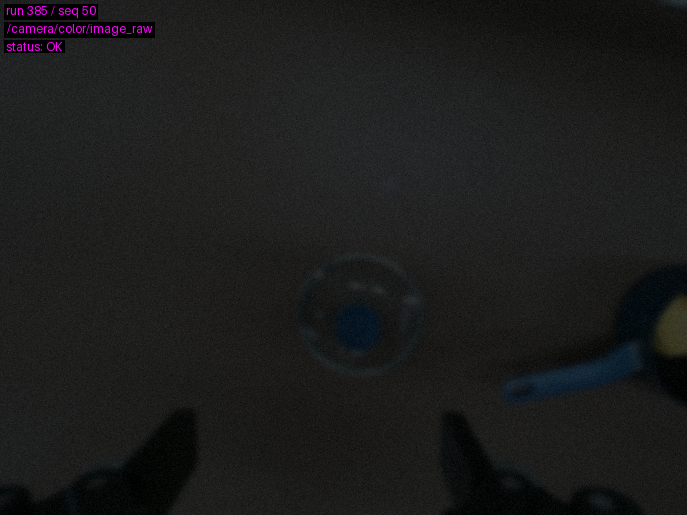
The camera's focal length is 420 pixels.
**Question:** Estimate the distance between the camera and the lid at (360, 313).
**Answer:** 51.4 cm

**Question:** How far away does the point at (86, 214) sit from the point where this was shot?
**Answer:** 57.2 cm

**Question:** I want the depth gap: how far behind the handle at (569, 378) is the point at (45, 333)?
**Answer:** 13.7 cm

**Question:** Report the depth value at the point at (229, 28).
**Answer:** 52.2 cm

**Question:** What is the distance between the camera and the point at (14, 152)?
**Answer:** 56.6 cm

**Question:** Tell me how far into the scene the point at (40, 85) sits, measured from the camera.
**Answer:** 54.9 cm

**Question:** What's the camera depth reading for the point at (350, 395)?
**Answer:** 58.7 cm

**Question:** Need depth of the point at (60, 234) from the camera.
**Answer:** 58.0 cm

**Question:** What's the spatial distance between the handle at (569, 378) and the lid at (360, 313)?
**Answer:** 25.0 cm

